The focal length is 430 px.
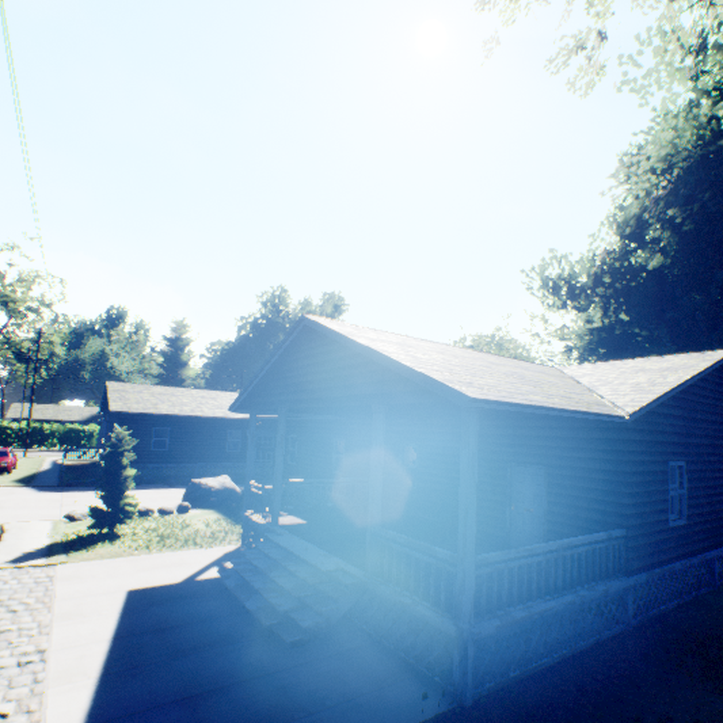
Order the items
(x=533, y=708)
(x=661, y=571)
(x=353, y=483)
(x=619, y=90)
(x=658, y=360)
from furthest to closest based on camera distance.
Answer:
1. (x=619, y=90)
2. (x=353, y=483)
3. (x=658, y=360)
4. (x=661, y=571)
5. (x=533, y=708)

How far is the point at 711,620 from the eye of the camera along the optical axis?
917 cm

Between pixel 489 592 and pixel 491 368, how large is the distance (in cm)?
488

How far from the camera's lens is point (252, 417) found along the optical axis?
1500cm

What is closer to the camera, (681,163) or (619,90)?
(681,163)

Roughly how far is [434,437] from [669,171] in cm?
1941

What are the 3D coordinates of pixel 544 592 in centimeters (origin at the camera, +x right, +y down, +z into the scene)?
(358, 452, 798)

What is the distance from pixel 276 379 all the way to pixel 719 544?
13.9 metres

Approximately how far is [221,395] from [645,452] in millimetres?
32765

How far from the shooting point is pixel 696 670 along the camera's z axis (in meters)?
7.04

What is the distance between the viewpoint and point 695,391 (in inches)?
453

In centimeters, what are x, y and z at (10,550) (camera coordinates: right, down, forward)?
(-1000, 546, 1262)

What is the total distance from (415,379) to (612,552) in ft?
21.2

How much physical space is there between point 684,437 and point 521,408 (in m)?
7.55

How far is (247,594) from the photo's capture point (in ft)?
30.4

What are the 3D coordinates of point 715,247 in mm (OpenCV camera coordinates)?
(18238, -5753, 21787)

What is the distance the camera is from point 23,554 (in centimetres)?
1230

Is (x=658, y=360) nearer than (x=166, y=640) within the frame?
No

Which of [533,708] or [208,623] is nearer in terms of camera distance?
[533,708]

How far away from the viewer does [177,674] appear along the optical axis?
6687mm

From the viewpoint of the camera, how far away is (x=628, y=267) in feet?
80.0

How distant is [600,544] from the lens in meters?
8.38

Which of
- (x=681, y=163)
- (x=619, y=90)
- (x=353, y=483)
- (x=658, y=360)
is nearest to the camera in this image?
(x=658, y=360)
